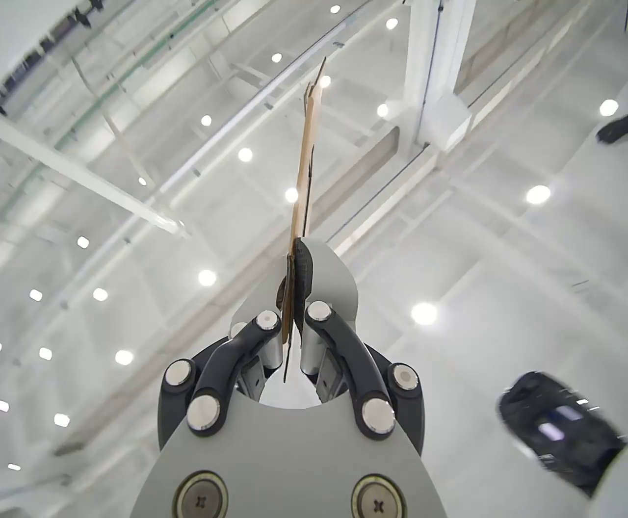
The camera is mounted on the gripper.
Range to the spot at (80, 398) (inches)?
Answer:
156.4
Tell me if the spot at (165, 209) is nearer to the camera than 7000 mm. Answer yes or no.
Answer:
yes
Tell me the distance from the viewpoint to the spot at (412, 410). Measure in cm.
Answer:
6.3
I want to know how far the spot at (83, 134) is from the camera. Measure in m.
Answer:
4.304
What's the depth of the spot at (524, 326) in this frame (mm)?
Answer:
2518
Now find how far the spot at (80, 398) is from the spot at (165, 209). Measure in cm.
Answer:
379.9
